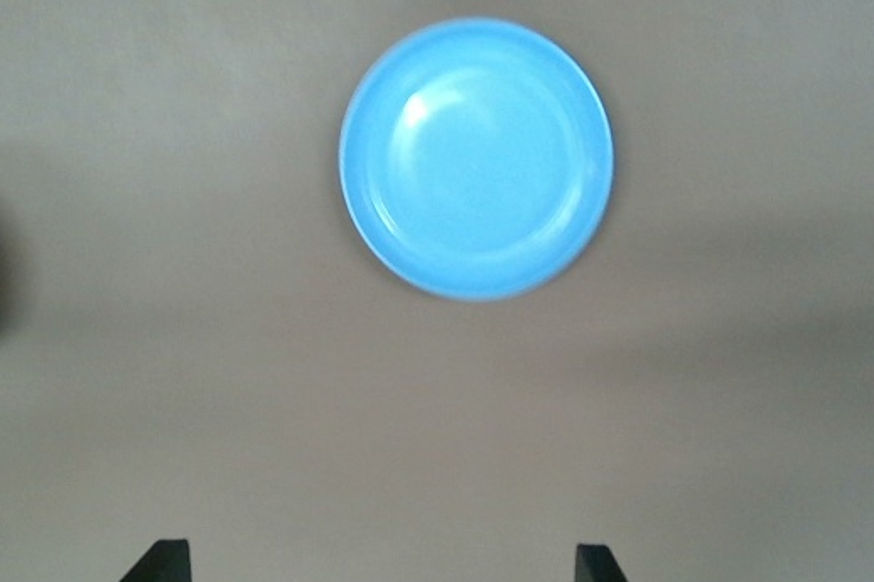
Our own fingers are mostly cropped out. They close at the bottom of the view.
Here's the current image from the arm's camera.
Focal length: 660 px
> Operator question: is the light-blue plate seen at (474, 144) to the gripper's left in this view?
no
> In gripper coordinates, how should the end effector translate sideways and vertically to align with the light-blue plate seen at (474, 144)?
Go 0.046 metres right and 0.153 metres up.
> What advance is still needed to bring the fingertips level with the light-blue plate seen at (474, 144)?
Around 0.348 metres forward.
